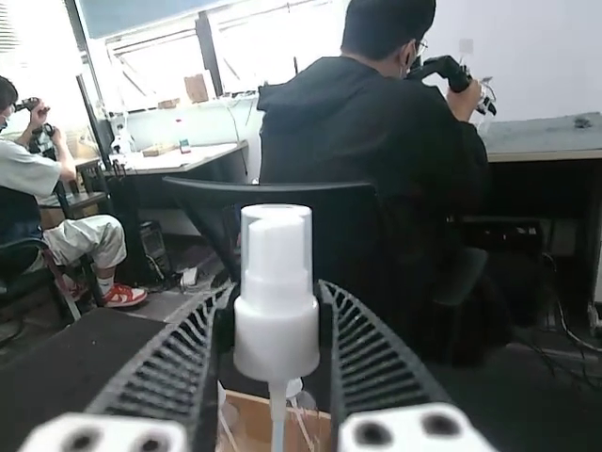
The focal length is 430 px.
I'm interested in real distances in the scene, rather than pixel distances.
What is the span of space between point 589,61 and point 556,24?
0.19 metres

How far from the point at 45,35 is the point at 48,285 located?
5.022ft

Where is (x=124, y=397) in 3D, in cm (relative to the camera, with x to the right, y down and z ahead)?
(-3.3, 3.5, 8.4)

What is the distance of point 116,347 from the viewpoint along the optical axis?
1.954ft

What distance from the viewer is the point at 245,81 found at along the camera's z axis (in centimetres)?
244.2

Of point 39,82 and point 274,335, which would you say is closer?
point 274,335

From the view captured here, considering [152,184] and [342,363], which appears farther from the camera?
[152,184]

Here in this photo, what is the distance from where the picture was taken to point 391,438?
7.5cm

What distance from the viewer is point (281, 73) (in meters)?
2.35

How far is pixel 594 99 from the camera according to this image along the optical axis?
1657 mm

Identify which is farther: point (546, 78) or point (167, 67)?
point (167, 67)

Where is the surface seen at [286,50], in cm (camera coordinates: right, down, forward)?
(-4.8, -91.4, 228.5)

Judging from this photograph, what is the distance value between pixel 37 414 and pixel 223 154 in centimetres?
178.9

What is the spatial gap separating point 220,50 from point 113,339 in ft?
7.04

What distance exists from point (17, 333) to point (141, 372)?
2300mm

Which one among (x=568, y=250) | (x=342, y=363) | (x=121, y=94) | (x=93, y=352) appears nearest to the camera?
(x=342, y=363)

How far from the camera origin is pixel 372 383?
88 millimetres

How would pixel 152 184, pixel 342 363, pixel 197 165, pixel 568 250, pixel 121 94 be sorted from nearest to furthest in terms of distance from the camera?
pixel 342 363 < pixel 568 250 < pixel 197 165 < pixel 152 184 < pixel 121 94

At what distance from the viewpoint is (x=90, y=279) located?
1.92 meters

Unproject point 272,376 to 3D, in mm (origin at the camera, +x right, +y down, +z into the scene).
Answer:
(-6, 41, 112)

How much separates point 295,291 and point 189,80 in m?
2.62

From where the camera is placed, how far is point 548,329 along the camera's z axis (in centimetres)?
136.7

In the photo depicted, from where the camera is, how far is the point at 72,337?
0.63 m
